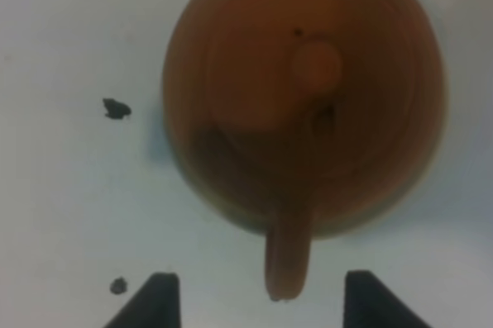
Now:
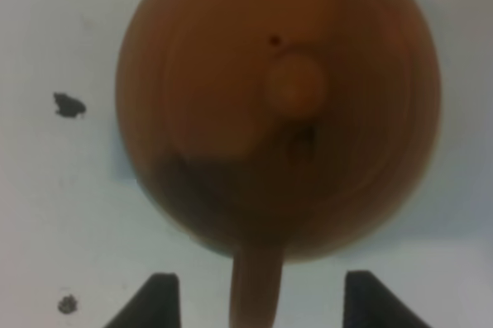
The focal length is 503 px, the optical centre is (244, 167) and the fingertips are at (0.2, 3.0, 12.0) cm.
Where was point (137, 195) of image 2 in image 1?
[176, 185]
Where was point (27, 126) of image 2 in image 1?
[80, 128]
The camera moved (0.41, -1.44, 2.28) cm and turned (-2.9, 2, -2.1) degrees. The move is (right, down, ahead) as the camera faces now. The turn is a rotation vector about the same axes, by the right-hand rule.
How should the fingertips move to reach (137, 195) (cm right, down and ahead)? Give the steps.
Match in image 1: (176, 185)
Lens distortion: small
Without the rotation = (176, 185) rotated by (2.9, -2, 2.1) degrees = (158, 157)
Shift in y = 157 - 195 = -38 px
Pixels from centre = 157 - 167 = -10 px
Depth = (focal length * move down - pixels from centre * move ahead) / shift = (503 * (-1.44) - (-10) * 2.28) / (-38) = (-724.32 - (-22.8)) / (-38) = -701.52 / (-38) = 18.5 cm
Right of the camera = (x - centre x) * depth / focal length = (137 - 244) * 18.5 / 503 = -3.9 cm
Down from the camera = (y - centre y) * depth / focal length = (195 - 167) * 18.5 / 503 = 1.0 cm
Offset = (right, down, depth) - fingertips = (-3.9, 1.0, 18.5) - (0.2, 3.0, 12.0) = (-4.1, -2.0, 6.5) cm
Between the fingers? no
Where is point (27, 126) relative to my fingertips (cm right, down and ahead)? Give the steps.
Match in image 1: (80, 128)
Lens distortion: small
Without the rotation = (80, 128) rotated by (2.9, -2, 2.1) degrees = (61, 95)
Shift in x = 61 - 27 = 34 px
Pixels from centre = 61 - 244 = -183 px
Depth = (focal length * move right - pixels from centre * move ahead) / shift = (503 * 0.41 - (-183) * 2.28) / 34 = (206.23 - (-417.24)) / 34 = 623.47 / 34 = 18.3 cm
Right of the camera = (x - centre x) * depth / focal length = (27 - 244) * 18.3 / 503 = -7.9 cm
Down from the camera = (y - centre y) * depth / focal length = (126 - 167) * 18.3 / 503 = -1.5 cm
Offset = (right, down, depth) - fingertips = (-7.9, -1.5, 18.3) - (0.2, 3.0, 12.0) = (-8.1, -4.5, 6.3) cm
Between the fingers? no
